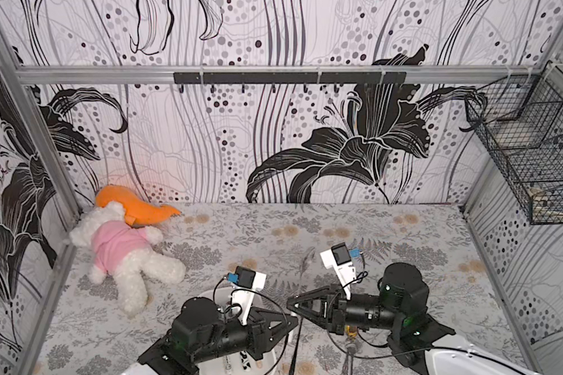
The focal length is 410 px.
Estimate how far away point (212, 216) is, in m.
1.222
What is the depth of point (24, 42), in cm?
89.3
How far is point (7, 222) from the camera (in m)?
0.945
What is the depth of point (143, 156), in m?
1.135
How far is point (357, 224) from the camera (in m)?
1.198
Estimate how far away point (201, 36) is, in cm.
89.3
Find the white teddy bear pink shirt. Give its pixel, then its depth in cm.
(123, 250), 103.0 cm
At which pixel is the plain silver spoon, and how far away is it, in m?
(352, 346), 0.949 m
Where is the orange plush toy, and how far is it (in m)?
(139, 213), 1.160 m
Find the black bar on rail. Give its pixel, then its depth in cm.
(189, 79), 93.7 cm
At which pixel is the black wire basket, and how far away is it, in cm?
(553, 147), 90.8 cm
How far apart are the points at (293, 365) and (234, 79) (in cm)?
65.8
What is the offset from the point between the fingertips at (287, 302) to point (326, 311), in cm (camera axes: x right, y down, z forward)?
6.3, 0.9, -3.9
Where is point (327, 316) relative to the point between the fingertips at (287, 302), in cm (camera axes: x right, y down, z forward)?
6.5, 1.8, -3.8
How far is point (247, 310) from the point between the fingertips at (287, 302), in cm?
9.1
